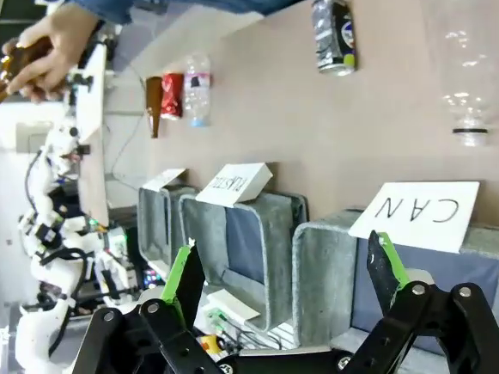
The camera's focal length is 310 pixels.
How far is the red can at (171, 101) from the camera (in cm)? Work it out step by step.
True size ≈ 12.2 cm
Endpoints: (171, 119), (172, 73)
Apparent size = √((172 − 171)² + (119 − 73)²) = 46 px
Depth = focal length × true size ÷ apparent size = 310 × 12.2 ÷ 46 = 82.2 cm
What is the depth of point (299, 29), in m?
0.47
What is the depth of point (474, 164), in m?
0.29
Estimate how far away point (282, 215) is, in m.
0.45
